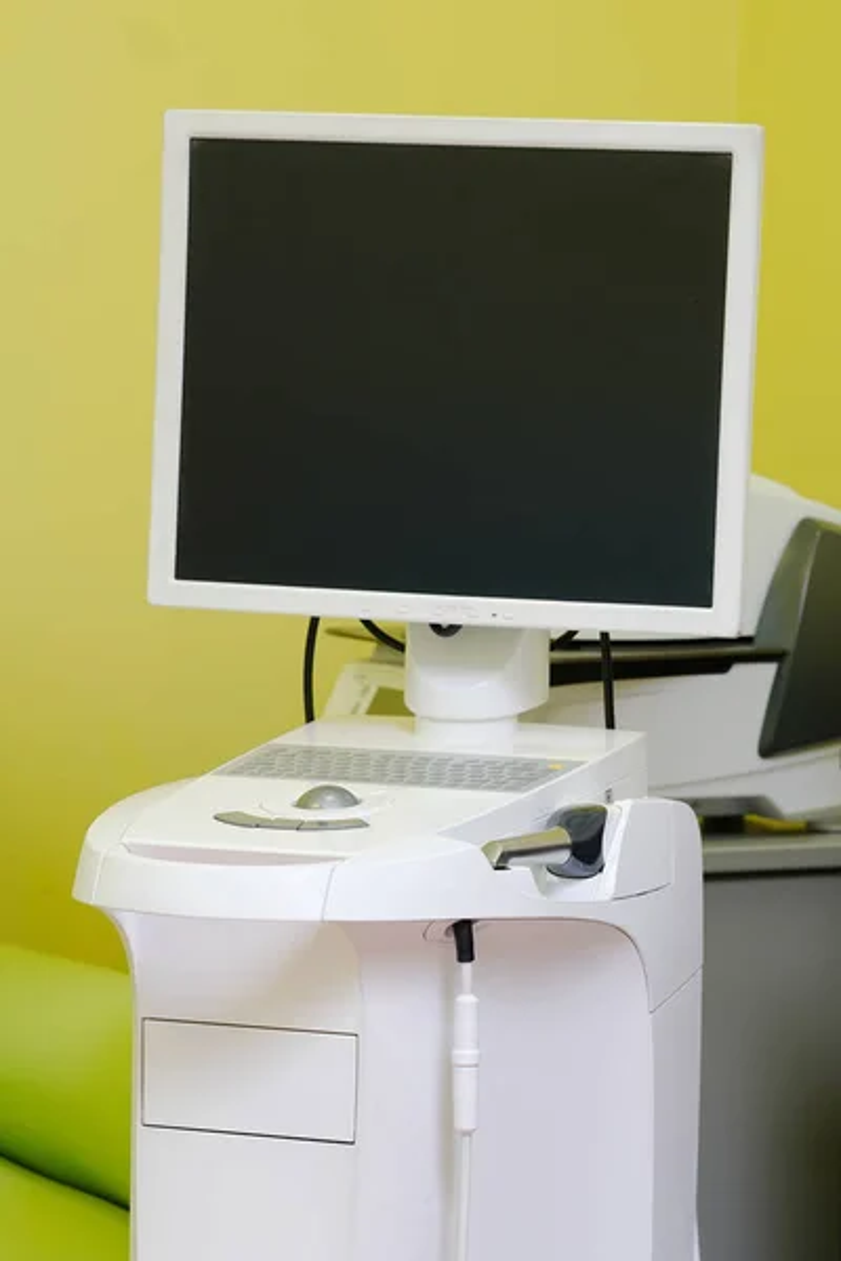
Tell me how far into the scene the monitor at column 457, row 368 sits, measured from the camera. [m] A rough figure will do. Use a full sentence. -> The monitor at column 457, row 368 appears at a camera distance of 1.68 metres.
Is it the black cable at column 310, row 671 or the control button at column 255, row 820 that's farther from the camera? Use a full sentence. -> Of the pair the black cable at column 310, row 671 and the control button at column 255, row 820, the one farther out is the black cable.
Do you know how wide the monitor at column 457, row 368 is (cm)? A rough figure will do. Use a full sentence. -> For the monitor at column 457, row 368, the width is 37 centimetres.
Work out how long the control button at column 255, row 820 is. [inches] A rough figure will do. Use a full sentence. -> Measured along its longest side, the control button at column 255, row 820 is about 2 inches.
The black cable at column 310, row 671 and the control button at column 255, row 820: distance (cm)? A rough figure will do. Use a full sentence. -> The vector from the black cable at column 310, row 671 to the control button at column 255, row 820 has a length of 36 centimetres.
